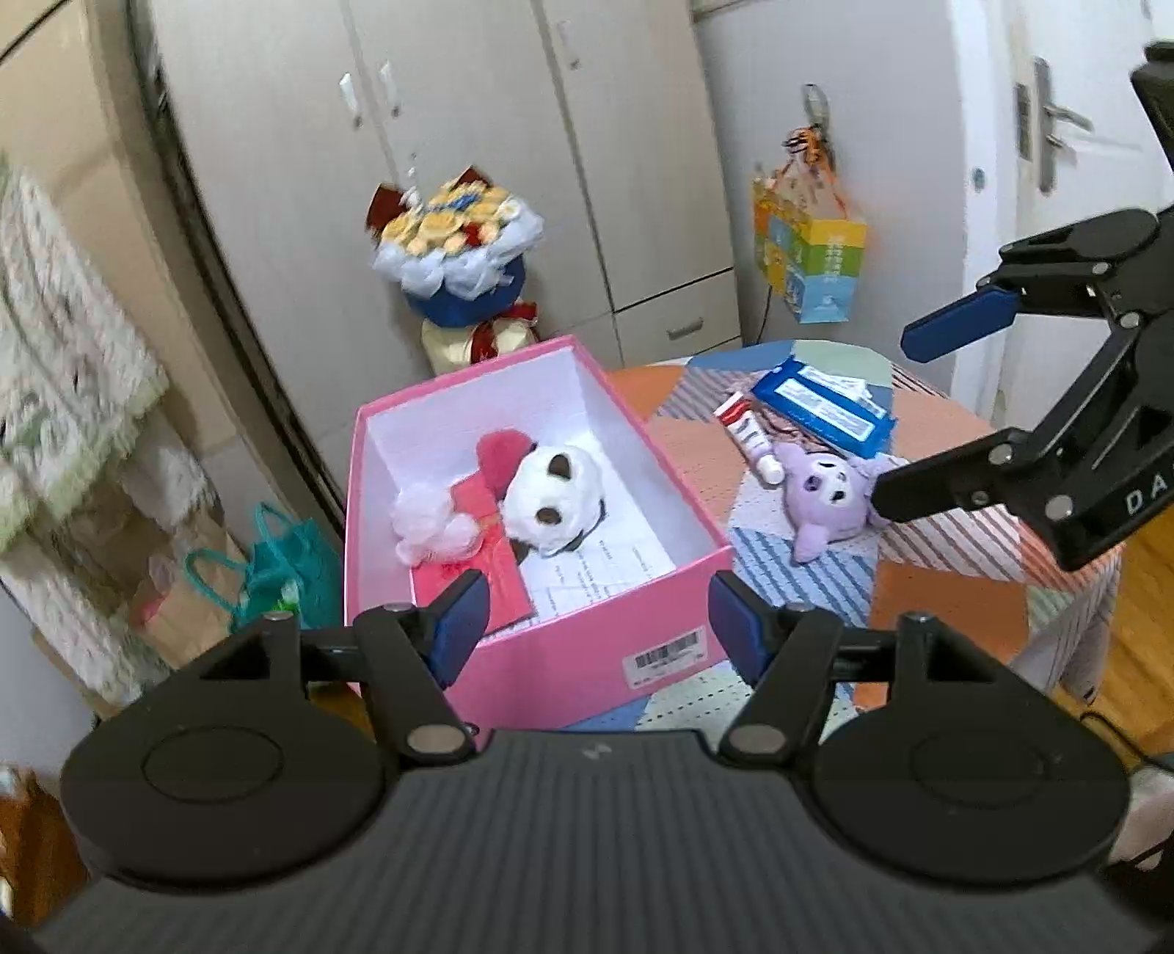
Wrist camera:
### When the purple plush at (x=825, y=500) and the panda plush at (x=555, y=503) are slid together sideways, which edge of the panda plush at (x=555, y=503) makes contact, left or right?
right

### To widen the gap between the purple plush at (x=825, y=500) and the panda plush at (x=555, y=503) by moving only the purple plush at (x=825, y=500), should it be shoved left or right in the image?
right

